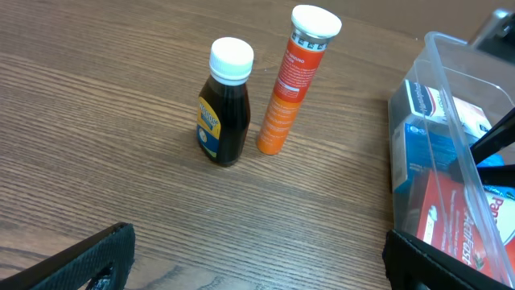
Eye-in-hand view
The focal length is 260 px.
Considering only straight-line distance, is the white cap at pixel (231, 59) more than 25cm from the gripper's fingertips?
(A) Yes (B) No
(B)
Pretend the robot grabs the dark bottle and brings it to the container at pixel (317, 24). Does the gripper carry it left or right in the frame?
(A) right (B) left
(A)
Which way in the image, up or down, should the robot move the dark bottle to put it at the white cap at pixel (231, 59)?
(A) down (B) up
(B)
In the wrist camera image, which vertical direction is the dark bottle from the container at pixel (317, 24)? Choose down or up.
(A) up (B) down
(B)
